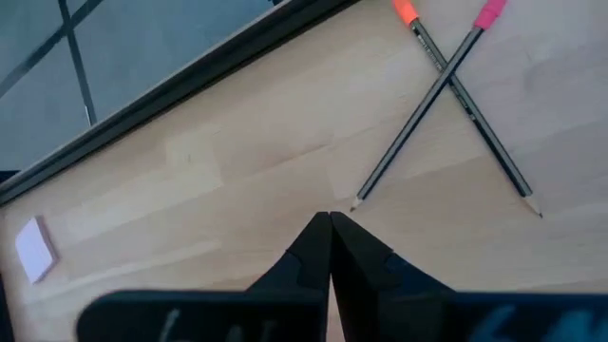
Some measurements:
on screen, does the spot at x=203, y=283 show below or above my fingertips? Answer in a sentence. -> In the frame, the spot at x=203, y=283 is below the fingertips.
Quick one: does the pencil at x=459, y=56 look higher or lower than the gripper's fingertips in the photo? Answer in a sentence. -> The pencil at x=459, y=56 is higher in the photo.
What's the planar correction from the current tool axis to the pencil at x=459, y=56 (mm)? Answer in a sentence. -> Lining the jaws up with the pencil at x=459, y=56 requires a translation of 97 millimetres right and 55 millimetres up.
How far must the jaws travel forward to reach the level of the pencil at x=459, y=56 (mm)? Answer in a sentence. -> The axial distance from the jaws to the pencil at x=459, y=56 is 127 millimetres.
